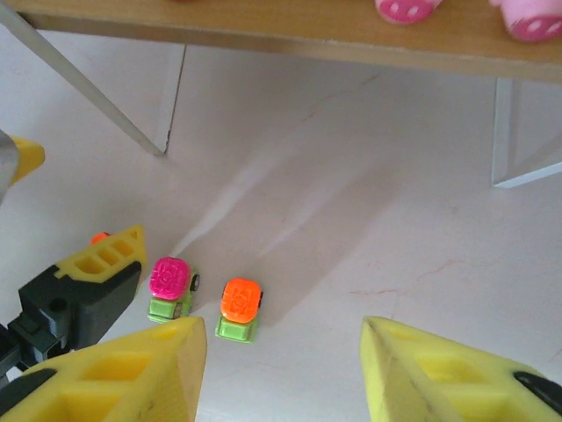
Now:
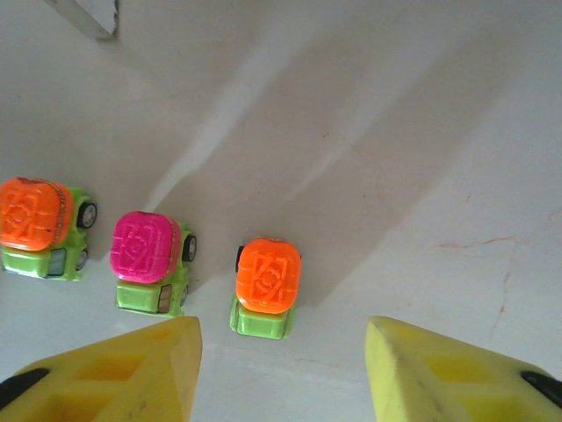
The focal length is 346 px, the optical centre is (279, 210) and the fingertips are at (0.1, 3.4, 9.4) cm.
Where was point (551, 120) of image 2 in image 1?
[419, 221]
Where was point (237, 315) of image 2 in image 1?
[220, 324]
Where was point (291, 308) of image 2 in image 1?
[253, 322]
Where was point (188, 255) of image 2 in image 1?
[193, 286]
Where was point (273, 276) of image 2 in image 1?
[242, 299]
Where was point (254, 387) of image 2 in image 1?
[226, 380]
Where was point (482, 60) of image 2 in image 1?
[378, 182]
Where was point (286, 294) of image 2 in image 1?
[249, 311]
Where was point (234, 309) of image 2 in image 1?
[219, 322]
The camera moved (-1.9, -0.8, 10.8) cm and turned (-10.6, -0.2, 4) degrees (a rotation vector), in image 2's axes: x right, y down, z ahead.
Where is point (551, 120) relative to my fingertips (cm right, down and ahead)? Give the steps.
In image 1: (419, 221)
Lens distortion: small
Without the rotation = (419, 221) rotated by (10.6, 0.2, -4) degrees = (421, 147)
Parallax in x = 421 - 551 = -130 px
Pixels from centre = 421 - 279 = 142 px
Depth = (focal length × move right - pixels from centre × move ahead) / parallax = (346 × (-1.9) - 142 × 10.8) / (-130) = (-657.4 - 1533.6) / (-130) = -2191 / (-130) = 16.9 cm
Right of the camera ≈ 13.5 cm
Down from the camera ≈ -4.4 cm
From the fingertips = (right, down, depth) - fingertips = (13.5, -4.4, 16.9) - (0.1, 3.4, 9.4) = (13.4, -7.8, 7.5) cm
Between the fingers? no
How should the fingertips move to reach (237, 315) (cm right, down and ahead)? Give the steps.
In image 1: (220, 324)
Lens distortion: small
Without the rotation = (220, 324) rotated by (10.6, 0.2, -4) degrees = (229, 260)
Parallax in y = 260 - 315 = -55 px
Pixels from centre = 260 - 210 = 50 px
Depth = (focal length × move down - pixels from centre × move ahead) / parallax = (346 × (-0.8) - 50 × 10.8) / (-55) = (-276.8 - 540) / (-55) = -816.8 / (-55) = 14.9 cm
Right of the camera = (x - centre x) × depth / focal length = (237 - 279) × 14.9 / 346 = -1.8 cm
Down from the camera = (y - centre y) × depth / focal length = (315 - 210) × 14.9 / 346 = 4.5 cm
From the fingertips = (right, down, depth) - fingertips = (-1.8, 4.5, 14.9) - (0.1, 3.4, 9.4) = (-1.9, 1.1, 5.5) cm
Between the fingers? no
